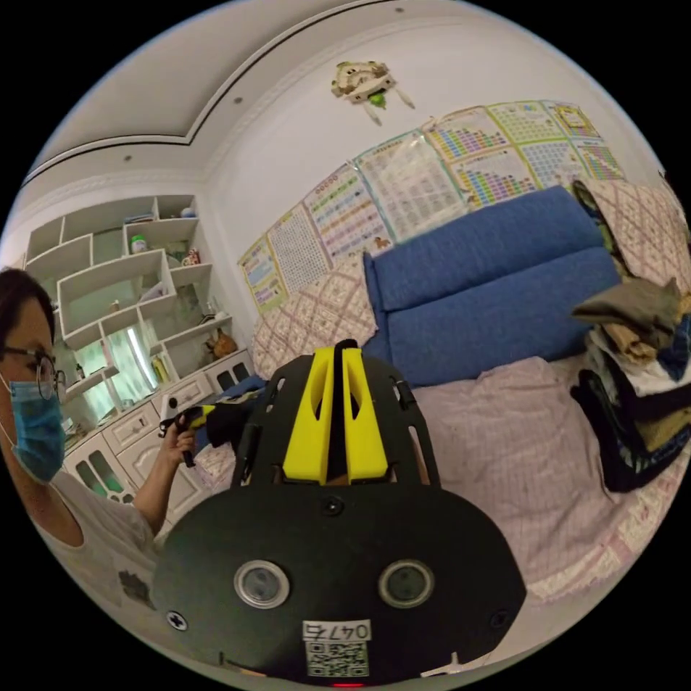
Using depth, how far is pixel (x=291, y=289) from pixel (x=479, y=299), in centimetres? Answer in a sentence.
Going straight from pixel (x=291, y=289) to pixel (x=479, y=299) covers 192.5 centimetres.
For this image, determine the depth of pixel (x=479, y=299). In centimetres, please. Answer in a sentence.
In this image, the depth of pixel (x=479, y=299) is roughly 88.7 centimetres.
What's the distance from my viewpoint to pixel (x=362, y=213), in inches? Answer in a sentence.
From where the picture was taken, pixel (x=362, y=213) is about 63.3 inches away.
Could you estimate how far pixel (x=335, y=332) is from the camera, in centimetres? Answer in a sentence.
Looking through the camera, pixel (x=335, y=332) is about 136.7 centimetres away.
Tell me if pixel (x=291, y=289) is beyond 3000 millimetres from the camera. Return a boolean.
false
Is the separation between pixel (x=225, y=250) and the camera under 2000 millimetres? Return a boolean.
false
